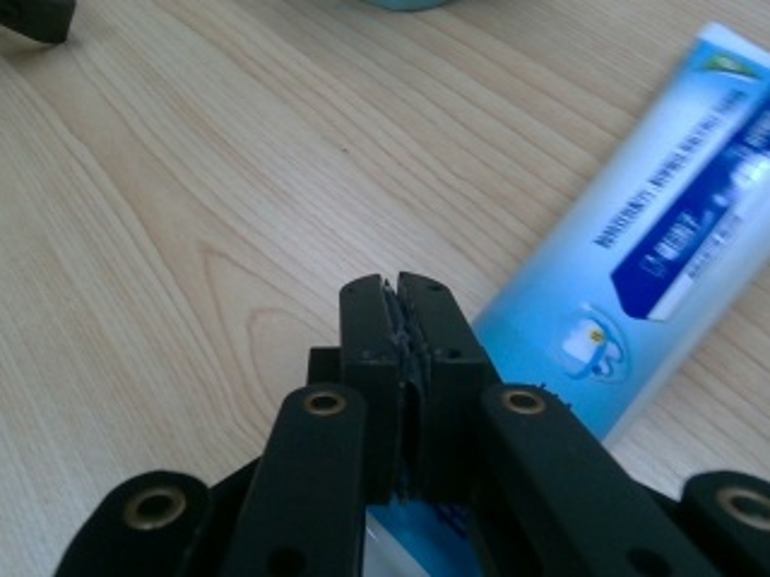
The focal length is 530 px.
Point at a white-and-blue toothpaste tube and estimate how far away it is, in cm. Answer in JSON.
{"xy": [761, 167], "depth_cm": 12.3}
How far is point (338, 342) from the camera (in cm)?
14.6
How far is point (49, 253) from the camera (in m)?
0.18
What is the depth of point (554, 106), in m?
0.17
